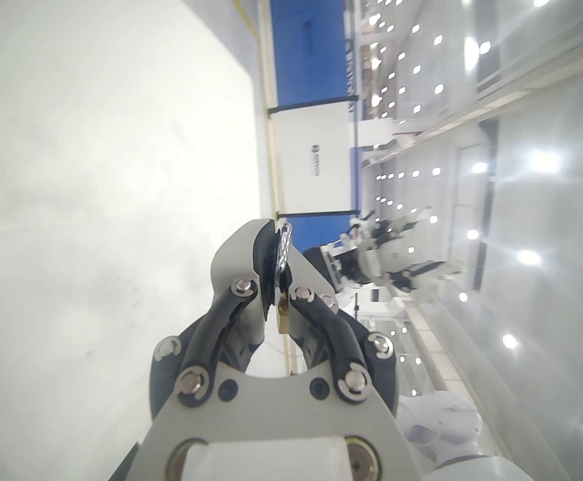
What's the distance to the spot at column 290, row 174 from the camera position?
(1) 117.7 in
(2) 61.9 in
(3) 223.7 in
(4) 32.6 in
1
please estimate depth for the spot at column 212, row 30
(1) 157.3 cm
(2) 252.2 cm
1
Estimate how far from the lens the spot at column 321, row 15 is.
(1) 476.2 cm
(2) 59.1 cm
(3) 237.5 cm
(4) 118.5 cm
3
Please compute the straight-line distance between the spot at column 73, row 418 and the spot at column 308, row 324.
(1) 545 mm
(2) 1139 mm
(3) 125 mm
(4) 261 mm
4
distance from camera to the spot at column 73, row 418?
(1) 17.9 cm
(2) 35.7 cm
1
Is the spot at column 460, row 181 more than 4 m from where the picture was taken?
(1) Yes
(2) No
1
